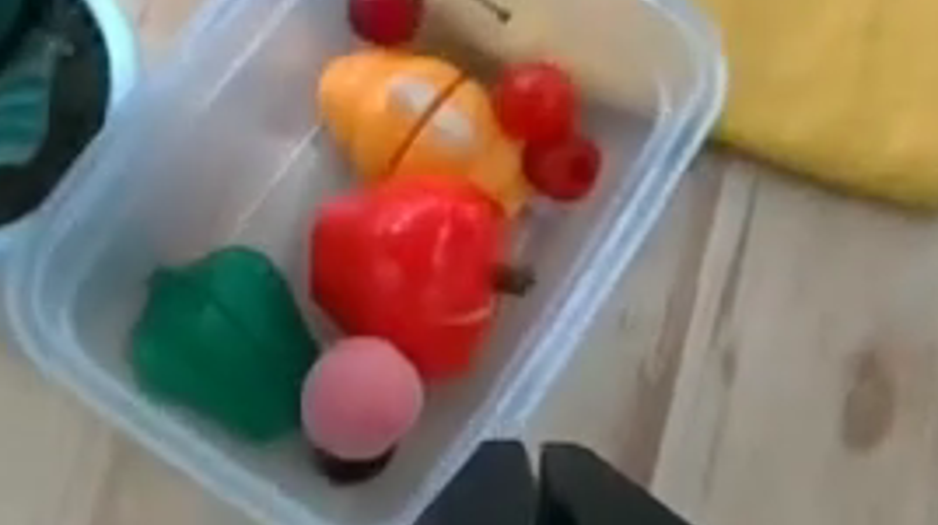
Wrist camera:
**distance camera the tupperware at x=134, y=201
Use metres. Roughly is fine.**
0.29m.

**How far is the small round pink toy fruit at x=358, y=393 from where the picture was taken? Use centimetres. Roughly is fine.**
31cm.

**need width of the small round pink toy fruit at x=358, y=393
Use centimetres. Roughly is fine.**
3cm.

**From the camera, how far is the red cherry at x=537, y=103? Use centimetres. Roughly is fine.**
34cm.

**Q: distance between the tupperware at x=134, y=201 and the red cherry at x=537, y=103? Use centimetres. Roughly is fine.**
12cm.

